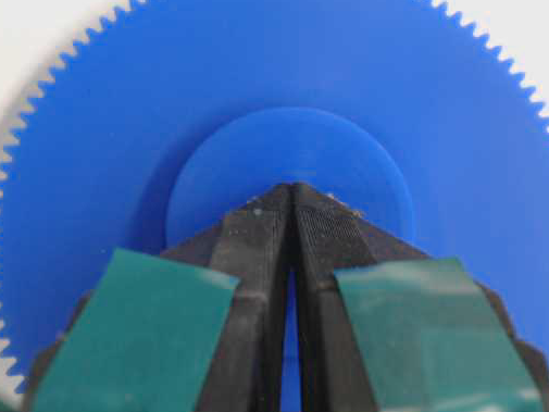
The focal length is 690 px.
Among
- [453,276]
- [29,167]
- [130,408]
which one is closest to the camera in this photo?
[130,408]

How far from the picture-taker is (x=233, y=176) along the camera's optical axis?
0.527 ft

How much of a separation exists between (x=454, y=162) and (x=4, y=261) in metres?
0.103

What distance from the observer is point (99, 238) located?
0.536ft

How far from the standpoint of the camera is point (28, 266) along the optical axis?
0.156 m

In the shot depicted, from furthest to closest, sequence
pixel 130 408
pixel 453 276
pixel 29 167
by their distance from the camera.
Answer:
pixel 29 167 → pixel 453 276 → pixel 130 408

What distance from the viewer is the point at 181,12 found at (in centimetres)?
16.2

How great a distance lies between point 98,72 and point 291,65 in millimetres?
46

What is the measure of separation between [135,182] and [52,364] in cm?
9.7

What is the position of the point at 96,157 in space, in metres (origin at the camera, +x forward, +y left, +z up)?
(0.162, 0.042, 0.012)

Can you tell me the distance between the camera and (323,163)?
161 mm

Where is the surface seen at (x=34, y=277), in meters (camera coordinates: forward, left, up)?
(0.161, 0.056, -0.017)

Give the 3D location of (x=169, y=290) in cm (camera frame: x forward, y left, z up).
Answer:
(8.2, 1.2, -1.0)

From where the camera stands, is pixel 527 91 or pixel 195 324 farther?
pixel 527 91

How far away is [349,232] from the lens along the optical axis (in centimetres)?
11.3

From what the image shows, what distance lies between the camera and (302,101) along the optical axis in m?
0.163

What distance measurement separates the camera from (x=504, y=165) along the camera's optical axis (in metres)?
0.164

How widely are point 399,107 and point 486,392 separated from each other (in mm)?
107

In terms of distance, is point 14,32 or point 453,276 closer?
point 453,276

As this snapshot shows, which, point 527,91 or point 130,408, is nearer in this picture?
point 130,408

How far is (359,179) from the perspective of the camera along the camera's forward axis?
0.530ft

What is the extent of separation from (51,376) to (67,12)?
119mm

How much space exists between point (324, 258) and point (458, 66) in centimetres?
8.3
